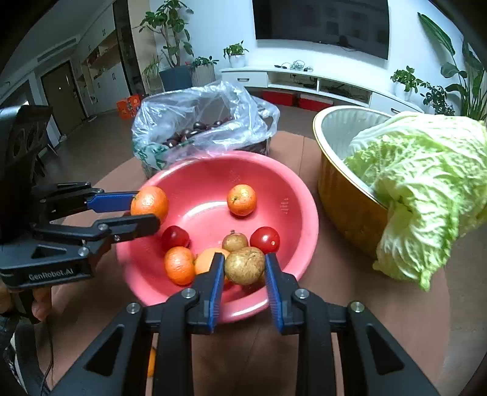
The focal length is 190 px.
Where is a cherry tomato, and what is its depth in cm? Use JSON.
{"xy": [264, 238], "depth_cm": 18.1}
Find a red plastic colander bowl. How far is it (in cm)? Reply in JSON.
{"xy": [197, 187], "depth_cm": 24.0}
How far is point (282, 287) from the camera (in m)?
0.085
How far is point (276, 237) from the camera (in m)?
0.184
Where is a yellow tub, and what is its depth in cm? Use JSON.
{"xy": [350, 204], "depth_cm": 16.3}
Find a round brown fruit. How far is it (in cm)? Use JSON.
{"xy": [244, 264], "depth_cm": 11.6}
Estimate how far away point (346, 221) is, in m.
0.185
